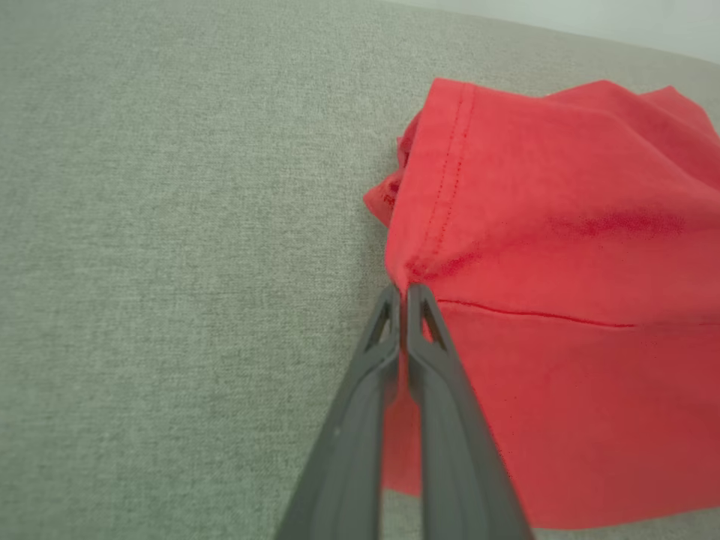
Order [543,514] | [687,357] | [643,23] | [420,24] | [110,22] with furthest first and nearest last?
[643,23]
[420,24]
[110,22]
[687,357]
[543,514]

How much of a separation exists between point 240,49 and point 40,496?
22.9 centimetres

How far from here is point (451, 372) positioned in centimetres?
7.3

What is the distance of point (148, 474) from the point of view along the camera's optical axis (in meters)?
0.120

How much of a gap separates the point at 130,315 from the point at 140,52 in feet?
0.522

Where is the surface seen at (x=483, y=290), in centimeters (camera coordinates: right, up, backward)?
(4.8, -0.8, -13.5)

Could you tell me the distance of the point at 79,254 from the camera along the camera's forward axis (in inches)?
5.89

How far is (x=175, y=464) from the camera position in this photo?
0.122m

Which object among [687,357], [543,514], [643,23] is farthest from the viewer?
[643,23]

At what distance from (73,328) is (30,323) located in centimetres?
1.5

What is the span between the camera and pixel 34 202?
159mm

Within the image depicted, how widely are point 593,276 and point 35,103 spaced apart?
272 millimetres

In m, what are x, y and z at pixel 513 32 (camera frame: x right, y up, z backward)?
(0.129, 0.200, -0.294)

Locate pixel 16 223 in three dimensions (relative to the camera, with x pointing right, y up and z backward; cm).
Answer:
(-13.7, 1.8, -15.4)

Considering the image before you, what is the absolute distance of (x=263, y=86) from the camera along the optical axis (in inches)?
8.08

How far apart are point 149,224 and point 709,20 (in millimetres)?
711

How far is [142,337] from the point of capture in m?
0.137

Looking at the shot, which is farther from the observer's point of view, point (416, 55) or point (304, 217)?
point (416, 55)

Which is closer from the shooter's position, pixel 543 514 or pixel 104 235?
pixel 543 514

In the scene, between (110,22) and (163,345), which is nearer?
(163,345)

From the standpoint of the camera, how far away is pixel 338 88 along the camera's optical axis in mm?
211

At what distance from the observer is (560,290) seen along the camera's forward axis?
13.9 cm

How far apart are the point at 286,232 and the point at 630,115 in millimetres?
174
